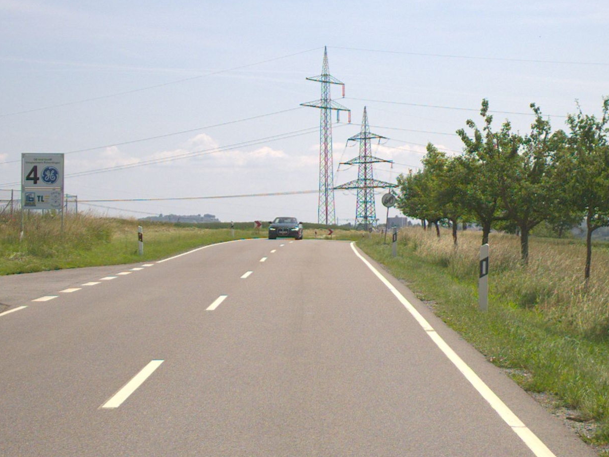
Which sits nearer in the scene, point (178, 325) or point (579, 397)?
point (579, 397)

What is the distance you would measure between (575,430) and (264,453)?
8.62ft

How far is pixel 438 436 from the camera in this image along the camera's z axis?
11785mm

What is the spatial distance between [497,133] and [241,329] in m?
24.5

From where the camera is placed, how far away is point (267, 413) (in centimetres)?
1308

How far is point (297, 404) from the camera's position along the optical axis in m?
13.6

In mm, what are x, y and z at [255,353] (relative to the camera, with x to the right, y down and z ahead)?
(-515, 1298, 18078)

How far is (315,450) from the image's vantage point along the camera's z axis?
11.0 m

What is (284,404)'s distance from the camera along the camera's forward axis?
1355cm

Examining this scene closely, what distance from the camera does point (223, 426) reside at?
40.2 ft

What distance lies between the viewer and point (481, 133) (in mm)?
43549

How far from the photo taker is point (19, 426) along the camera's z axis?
480 inches

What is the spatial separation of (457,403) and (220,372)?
2964 mm

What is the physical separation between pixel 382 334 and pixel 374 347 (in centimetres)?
176

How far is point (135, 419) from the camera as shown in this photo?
490 inches

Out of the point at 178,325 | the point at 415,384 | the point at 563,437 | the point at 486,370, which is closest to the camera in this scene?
the point at 563,437

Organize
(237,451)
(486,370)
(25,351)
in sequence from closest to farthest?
(237,451), (486,370), (25,351)

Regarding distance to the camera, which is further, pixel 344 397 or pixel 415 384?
pixel 415 384

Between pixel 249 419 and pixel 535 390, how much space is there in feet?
12.0

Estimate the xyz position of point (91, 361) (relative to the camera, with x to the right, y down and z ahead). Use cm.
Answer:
(-212, 132, 1728)

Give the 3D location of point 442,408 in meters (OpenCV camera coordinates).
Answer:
(1.06, 1.38, 13.33)

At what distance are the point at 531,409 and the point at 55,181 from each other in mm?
41571

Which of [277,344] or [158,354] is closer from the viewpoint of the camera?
[158,354]
